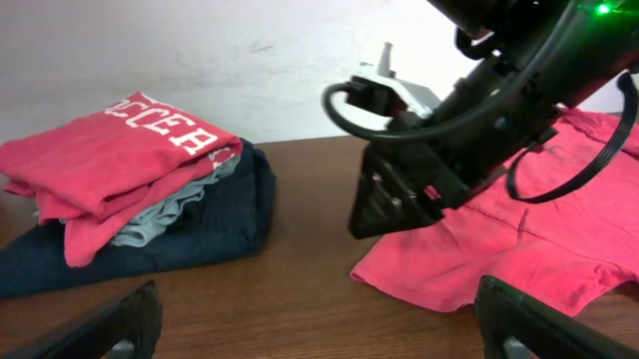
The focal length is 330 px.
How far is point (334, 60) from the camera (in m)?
0.563
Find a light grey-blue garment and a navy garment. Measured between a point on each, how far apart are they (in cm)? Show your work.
Light grey-blue garment: at (147, 224), depth ≈ 31.8 cm
Navy garment: at (216, 234), depth ≈ 33.5 cm
Difference across the image ≈ 6.4 cm
Depth difference = 33.5 − 31.8 = 1.7 cm
Total distance = √(difference across the image² + depth difference²) = √(6.4² + 1.7²) = 6.6 cm
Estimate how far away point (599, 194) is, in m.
0.413
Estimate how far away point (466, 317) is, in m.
0.275
